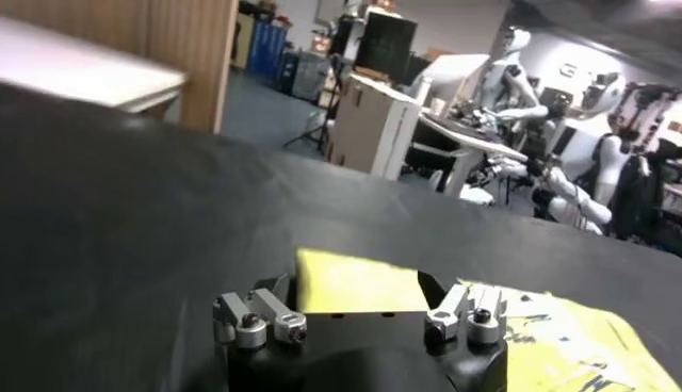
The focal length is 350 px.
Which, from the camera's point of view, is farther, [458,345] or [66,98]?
[66,98]

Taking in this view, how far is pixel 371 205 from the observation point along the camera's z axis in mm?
486

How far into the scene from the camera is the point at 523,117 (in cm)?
258.4

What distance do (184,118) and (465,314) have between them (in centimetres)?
111.6

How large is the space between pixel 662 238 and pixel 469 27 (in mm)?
5553

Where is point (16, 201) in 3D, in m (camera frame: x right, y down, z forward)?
(-0.256, 0.004, 0.274)

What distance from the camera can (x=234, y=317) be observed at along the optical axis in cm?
15.9

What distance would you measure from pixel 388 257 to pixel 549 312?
152mm

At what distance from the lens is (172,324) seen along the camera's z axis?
0.213 metres

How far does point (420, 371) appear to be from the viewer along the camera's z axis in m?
0.133

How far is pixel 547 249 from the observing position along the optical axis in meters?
0.531

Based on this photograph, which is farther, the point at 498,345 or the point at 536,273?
the point at 536,273

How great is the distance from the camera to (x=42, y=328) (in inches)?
7.31

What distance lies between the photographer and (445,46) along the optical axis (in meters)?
6.904

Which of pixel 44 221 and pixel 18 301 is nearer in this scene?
pixel 18 301

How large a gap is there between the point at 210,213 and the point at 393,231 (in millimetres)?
212

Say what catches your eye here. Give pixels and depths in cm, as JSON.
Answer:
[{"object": "shirt", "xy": [362, 286], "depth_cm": 25.0}]

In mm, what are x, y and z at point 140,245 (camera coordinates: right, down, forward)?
(-157, 38, 271)
